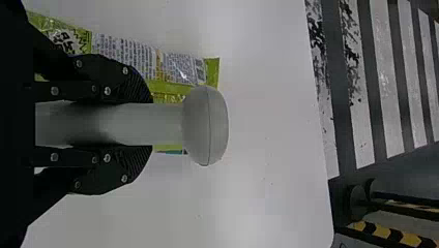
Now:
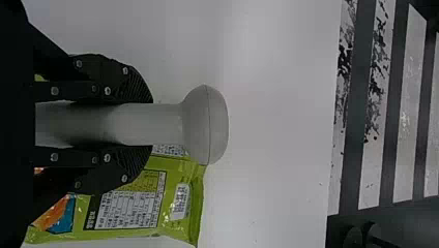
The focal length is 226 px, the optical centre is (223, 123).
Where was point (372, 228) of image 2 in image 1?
[372, 184]
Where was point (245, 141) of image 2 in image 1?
[240, 83]
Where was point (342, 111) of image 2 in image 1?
[324, 79]
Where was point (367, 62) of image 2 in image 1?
[338, 30]
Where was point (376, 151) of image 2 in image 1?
[363, 112]
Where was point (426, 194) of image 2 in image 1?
[416, 146]
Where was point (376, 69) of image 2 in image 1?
[348, 36]
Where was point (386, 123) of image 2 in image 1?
[367, 84]
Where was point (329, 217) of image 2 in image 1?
[330, 181]
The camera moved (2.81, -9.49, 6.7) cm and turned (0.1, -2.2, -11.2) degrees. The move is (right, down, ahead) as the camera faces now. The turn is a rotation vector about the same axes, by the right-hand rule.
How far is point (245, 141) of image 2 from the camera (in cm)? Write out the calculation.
In image 1: (240, 83)
Lens distortion: small
With the camera's turn undone = (240, 83) rotated by (-0.1, 2.2, 11.2) degrees = (256, 88)
Disparity in y = 88 − 141 = -53 px
Pixels from centre = 88 − 123 = -35 px
Depth = (focal length × move down − pixels from centre × move ahead) ÷ disparity = (226 × (-9.49) − (-35) × 6.7) ÷ (-53) = (-2144.74 − (-234.5)) ÷ (-53) = -1910.24 ÷ (-53) = 36.0 cm
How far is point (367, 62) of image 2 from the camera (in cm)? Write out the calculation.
In image 1: (338, 30)
Lens distortion: small
With the camera's turn undone = (338, 30) rotated by (-0.1, 2.2, 11.2) degrees = (365, 54)
Disparity in y = 54 − 62 = -8 px, too small to triangulate
Depth by eye ≈ 206.0 cm
